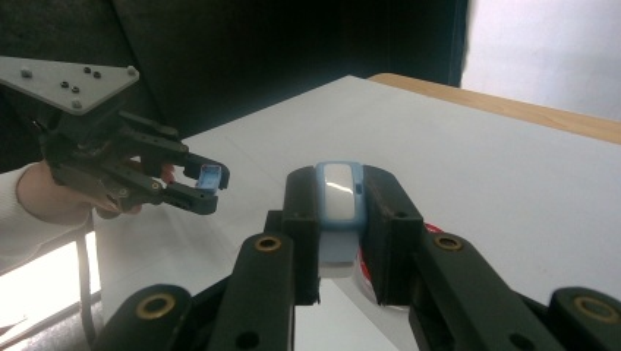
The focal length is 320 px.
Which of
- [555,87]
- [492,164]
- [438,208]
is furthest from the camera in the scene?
[555,87]

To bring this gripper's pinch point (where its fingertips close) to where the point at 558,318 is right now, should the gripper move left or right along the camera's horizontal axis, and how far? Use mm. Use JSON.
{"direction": "right", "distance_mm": 31}

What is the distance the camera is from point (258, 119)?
54.0 cm

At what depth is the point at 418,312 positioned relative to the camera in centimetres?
6.5

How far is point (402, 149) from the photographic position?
0.40 metres

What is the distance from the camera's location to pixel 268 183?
1.246ft

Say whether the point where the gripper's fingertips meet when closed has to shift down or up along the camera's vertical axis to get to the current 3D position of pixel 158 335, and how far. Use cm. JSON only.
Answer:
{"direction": "down", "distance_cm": 1.7}

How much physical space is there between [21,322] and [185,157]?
3.772 ft

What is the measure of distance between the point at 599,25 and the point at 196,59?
1504mm

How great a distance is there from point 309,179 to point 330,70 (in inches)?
54.20

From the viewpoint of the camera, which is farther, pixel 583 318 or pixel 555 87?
pixel 555 87

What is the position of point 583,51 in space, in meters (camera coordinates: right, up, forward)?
(1.090, 0.491, 1.260)

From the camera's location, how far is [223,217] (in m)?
0.34

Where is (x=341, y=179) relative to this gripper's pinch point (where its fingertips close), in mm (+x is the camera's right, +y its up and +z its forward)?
(0, 5, -29)

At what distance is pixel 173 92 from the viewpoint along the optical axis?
1.14 m

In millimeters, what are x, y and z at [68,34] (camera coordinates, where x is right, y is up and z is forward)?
(-733, 427, 957)

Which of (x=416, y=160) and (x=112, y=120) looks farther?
(x=416, y=160)

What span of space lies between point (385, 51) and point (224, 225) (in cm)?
135.6

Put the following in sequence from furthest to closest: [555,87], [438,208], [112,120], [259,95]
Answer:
[555,87], [259,95], [438,208], [112,120]

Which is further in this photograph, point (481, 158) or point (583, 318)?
point (481, 158)

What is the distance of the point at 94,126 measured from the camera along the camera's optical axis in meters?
0.23

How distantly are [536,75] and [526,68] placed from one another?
0.05m

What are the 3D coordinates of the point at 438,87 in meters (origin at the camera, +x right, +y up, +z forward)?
(0.236, 0.161, 0.582)

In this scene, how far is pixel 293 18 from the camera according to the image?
3.974 feet

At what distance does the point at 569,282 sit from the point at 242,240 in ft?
0.86

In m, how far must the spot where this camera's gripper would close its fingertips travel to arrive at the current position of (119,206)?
0.20

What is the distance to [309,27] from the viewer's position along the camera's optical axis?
1.25 metres
